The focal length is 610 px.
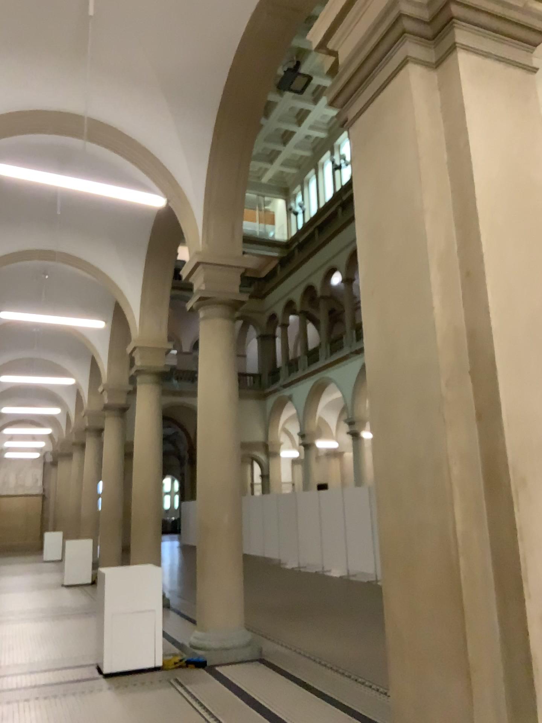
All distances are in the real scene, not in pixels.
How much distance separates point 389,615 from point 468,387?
1.21 meters

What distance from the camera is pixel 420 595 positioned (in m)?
2.90

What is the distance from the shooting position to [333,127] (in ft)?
13.1

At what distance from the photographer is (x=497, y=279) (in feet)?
9.59

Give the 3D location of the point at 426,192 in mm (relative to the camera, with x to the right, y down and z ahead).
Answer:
(796, -864, 3137)

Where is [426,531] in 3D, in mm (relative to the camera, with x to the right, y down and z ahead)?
(739, 822, 2912)

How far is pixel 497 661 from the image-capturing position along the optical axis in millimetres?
2566

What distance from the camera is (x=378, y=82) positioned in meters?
3.54

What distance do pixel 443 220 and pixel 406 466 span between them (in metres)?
1.27

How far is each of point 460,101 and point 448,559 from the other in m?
2.29

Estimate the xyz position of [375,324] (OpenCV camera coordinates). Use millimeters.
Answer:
(575, -193, 3379)

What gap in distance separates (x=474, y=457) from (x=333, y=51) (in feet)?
9.10

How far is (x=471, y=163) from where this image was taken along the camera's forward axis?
309cm

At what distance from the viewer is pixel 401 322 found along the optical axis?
3.18 m

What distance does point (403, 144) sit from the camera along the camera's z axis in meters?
3.26

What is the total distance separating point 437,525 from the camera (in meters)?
2.84
